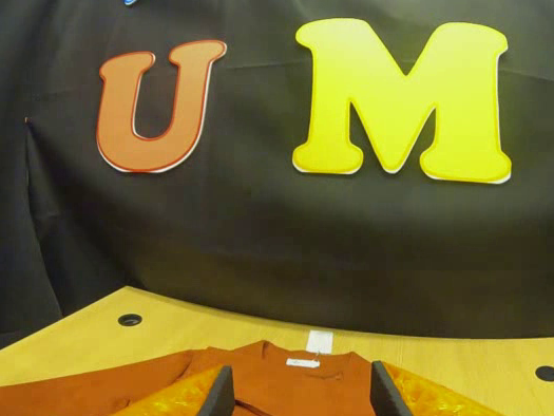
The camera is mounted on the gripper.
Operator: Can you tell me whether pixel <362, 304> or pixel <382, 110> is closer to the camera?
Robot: pixel <382, 110>
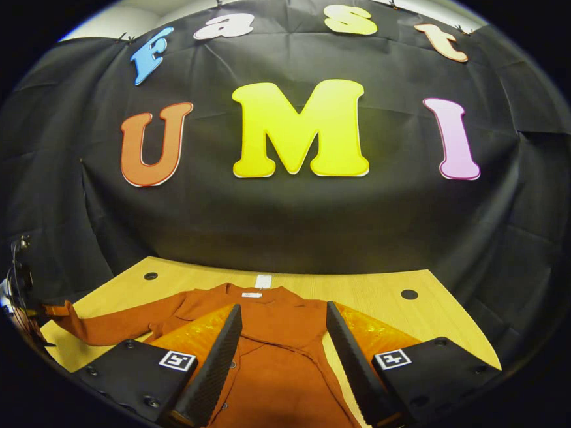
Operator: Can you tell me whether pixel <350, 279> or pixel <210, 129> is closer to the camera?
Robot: pixel <210, 129>
